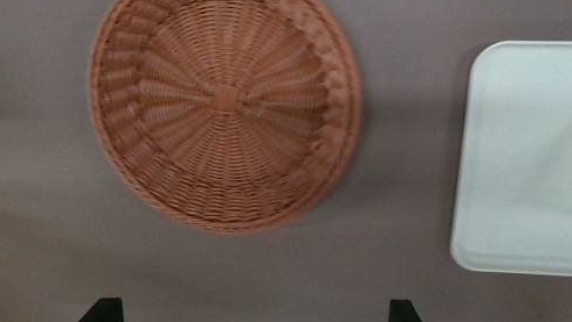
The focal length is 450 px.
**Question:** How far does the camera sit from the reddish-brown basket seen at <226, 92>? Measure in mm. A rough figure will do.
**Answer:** 510mm

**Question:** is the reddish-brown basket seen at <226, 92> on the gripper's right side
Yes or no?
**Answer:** no

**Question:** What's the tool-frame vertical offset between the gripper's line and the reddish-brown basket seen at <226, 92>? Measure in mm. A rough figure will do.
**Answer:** 72mm up

